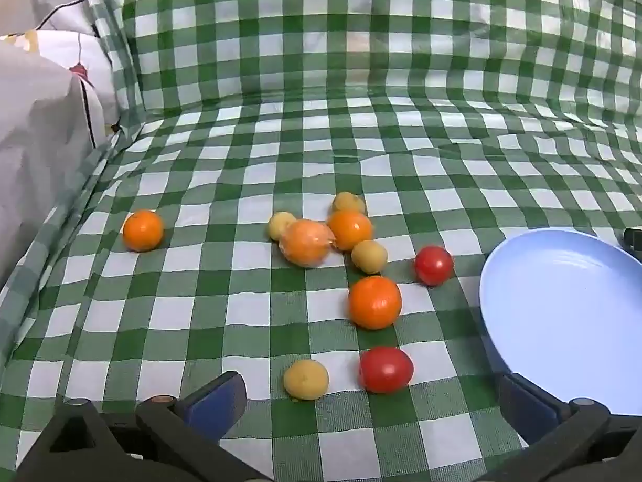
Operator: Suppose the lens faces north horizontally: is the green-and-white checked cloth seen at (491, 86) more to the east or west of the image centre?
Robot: east
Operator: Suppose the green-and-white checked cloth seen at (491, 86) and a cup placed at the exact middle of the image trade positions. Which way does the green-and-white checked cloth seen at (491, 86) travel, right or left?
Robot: left
